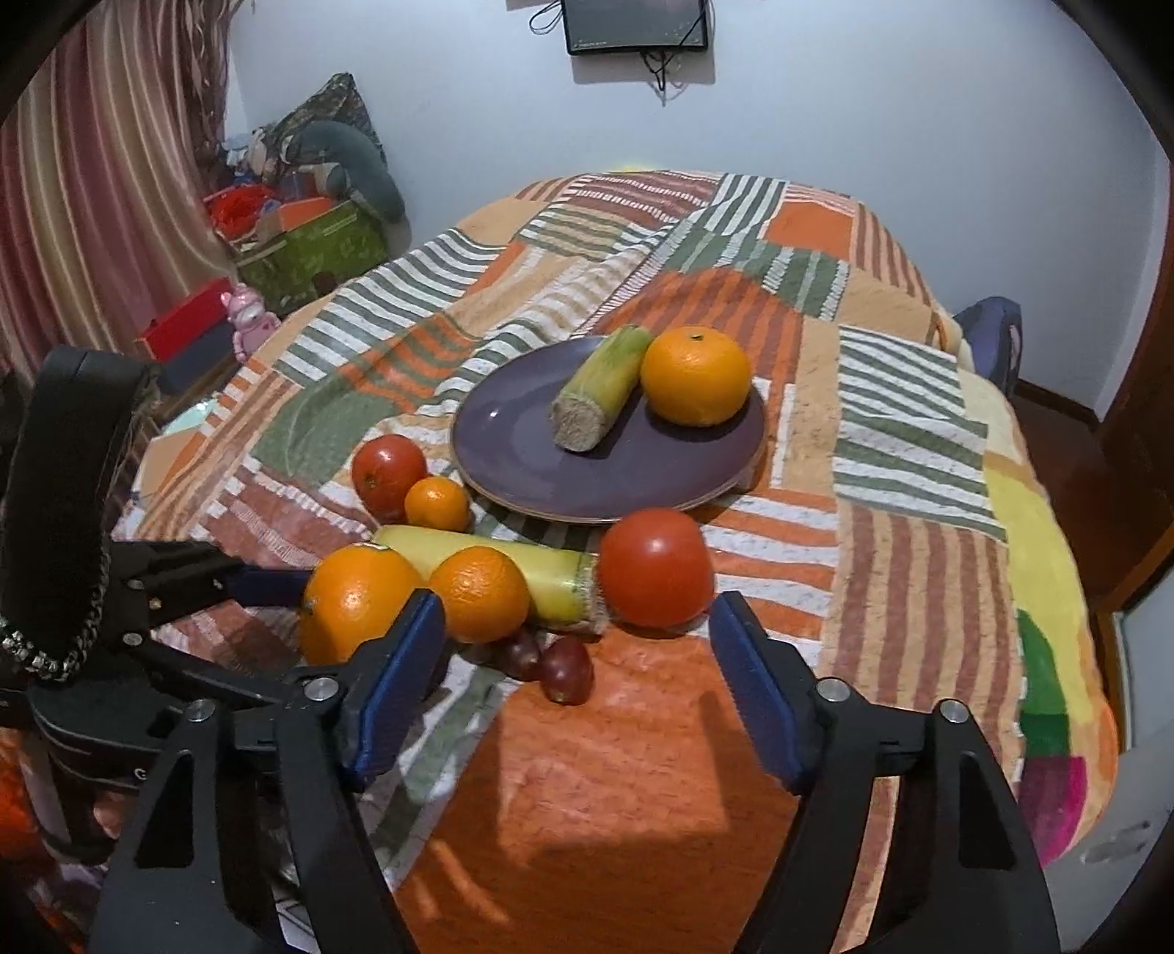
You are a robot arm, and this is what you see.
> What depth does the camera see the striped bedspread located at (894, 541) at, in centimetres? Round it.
approx. 19 cm
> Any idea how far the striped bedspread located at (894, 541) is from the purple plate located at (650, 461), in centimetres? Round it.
approx. 14 cm
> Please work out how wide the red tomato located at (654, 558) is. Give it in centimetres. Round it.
approx. 4 cm
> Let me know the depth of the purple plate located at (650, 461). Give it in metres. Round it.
approx. 0.25 m
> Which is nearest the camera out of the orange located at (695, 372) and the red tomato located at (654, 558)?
the red tomato
